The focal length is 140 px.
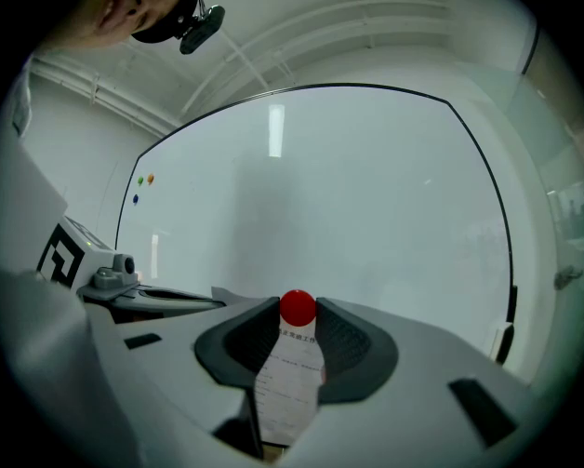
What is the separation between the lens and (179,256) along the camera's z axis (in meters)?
0.23

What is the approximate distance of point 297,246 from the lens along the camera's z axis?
19.7 cm

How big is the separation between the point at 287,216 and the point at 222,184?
14.0cm

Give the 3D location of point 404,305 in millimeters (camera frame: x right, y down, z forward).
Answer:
(162, 105, 158)

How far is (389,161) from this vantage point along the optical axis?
0.610ft

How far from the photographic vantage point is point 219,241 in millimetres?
220

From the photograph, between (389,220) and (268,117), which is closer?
(389,220)

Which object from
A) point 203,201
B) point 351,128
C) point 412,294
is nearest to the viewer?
point 412,294

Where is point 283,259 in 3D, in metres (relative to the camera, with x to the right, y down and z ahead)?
(-0.013, 0.036, 0.198)

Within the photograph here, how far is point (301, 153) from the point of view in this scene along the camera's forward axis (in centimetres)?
21.4

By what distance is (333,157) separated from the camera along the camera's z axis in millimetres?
203

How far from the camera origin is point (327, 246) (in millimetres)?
189

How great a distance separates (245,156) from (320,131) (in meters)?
0.14

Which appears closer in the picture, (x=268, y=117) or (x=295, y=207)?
(x=295, y=207)

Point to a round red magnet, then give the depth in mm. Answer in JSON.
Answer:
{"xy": [298, 308], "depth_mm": 110}

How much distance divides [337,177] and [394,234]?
12.0 cm

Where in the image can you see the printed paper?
[288, 382]

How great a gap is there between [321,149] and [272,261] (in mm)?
197

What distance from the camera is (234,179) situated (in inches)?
9.09
